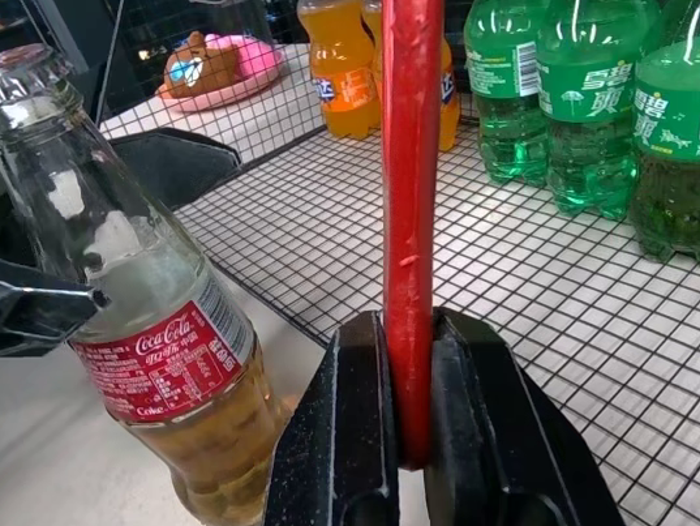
Prompt: Is distance camera to the point at (x=683, y=423) smaller than 0.077 metres? Format: JSON
Response: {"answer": false}

Prompt: Distance of the point at (x=299, y=231) from the lens in m? Format: JSON
Response: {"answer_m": 0.366}

Prompt: Tell me the distance from the camera to the point at (x=330, y=282). In m, please. Format: JSON
Response: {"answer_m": 0.311}

Prompt: Find the distance between the point at (x=22, y=449) and the point at (x=489, y=411). In m, please. Format: JSON
Response: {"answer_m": 0.283}

Prompt: is the point at (x=489, y=411) nearer to camera compared to the point at (x=25, y=345)
Format: JSON
Response: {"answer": true}

Prompt: Estimate the distance between the camera and the point at (x=698, y=291). In m, please. Format: JSON
Response: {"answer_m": 0.242}

Prompt: Please determine how far apart the point at (x=683, y=423) and the point at (x=698, y=291) are. In m, please. Format: JSON
Response: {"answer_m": 0.080}

